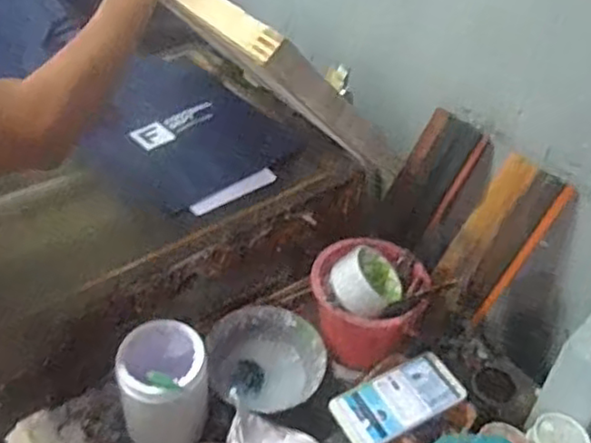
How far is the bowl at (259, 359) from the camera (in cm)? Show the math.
Opposite edges: (207, 359), (328, 359)
True size ≈ 15.9 cm
Size in the image = 328 - 207 = 121 px
Focal length ≈ 660 px
Depth = focal length × true size / size in the image = 660 × 15.9 / 121 = 86.7 cm
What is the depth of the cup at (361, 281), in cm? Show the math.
Opposite edges: (339, 258), (384, 313)
True size ≈ 9.2 cm
Size in the image = √((384 - 339)² + (313 - 258)²) = 71 px
Depth = focal length × true size / size in the image = 660 × 9.2 / 71 = 85.5 cm
